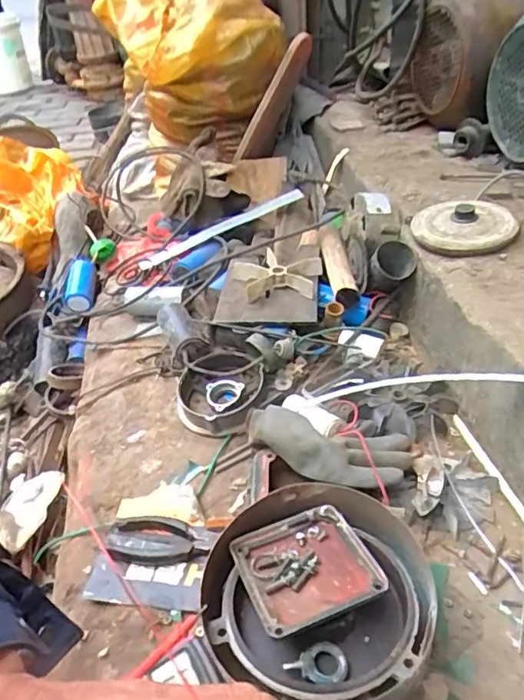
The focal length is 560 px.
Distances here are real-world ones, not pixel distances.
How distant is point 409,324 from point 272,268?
23.5 cm

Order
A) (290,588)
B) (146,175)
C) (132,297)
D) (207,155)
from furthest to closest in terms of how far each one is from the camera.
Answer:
1. (146,175)
2. (207,155)
3. (132,297)
4. (290,588)

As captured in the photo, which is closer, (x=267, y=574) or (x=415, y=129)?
(x=267, y=574)

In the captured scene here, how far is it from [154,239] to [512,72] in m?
0.762

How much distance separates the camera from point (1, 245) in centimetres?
136.2

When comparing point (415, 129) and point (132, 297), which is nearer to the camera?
point (132, 297)

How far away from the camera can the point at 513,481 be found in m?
0.635

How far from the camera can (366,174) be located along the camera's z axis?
1.155 m

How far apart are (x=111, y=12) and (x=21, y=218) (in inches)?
19.71

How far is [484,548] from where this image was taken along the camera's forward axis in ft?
1.940

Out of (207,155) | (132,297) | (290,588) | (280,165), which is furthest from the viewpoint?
(280,165)

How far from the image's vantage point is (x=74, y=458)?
78.6 centimetres

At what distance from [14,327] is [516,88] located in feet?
3.364

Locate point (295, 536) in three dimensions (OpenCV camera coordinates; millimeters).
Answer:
(32, 179, 541)

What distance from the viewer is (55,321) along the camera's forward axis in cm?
115.4

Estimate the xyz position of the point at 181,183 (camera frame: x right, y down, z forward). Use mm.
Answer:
(-163, -338, 1142)

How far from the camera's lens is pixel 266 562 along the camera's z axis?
1.715ft

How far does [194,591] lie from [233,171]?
842mm

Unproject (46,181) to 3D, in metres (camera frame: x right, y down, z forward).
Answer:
(-0.564, -0.441, 1.470)

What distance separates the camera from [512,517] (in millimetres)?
618

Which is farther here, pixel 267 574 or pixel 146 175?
pixel 146 175

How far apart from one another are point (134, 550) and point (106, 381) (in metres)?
0.337

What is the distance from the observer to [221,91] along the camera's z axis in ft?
3.986
